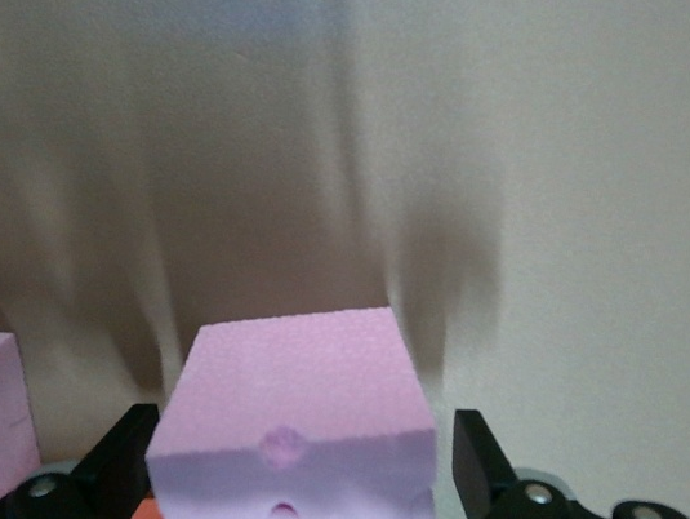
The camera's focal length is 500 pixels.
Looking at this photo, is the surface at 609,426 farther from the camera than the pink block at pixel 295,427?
yes
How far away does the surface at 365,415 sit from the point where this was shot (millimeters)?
108 mm
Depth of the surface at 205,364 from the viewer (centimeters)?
13.1 cm
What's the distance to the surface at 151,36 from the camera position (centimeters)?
12.8 cm
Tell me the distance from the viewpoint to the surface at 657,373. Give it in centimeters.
16.9 cm
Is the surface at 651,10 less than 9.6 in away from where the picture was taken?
yes
